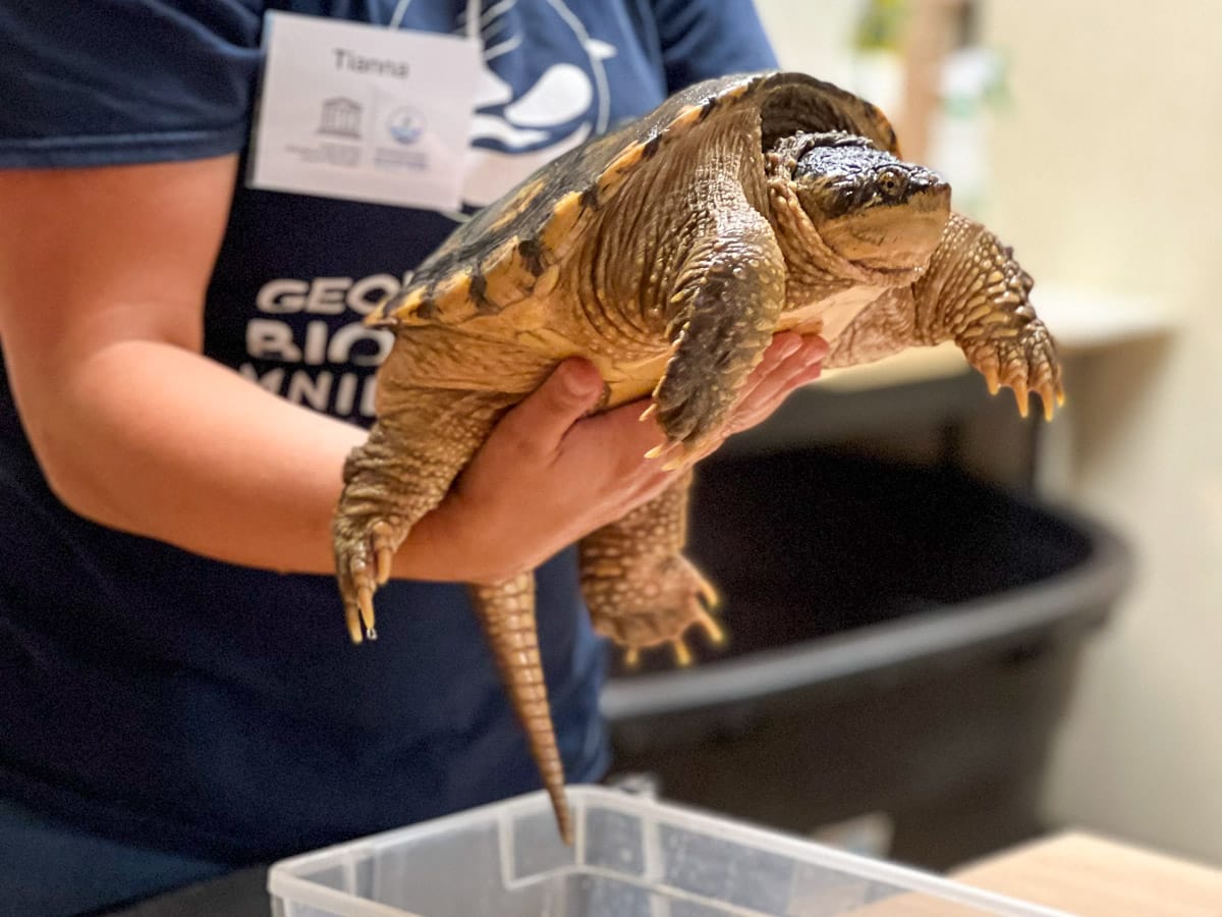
straight-line distance the snapping turtle at (x=670, y=329) to the white badge at (x=365, y=112) - 26.5cm
straight-line distance the spot at pixel (x=143, y=419) to the spot at pixel (x=121, y=69) - 14.7cm
straight-line distance the spot at pixel (x=259, y=168) to the spot at pixel (x=474, y=405) - 16.3cm
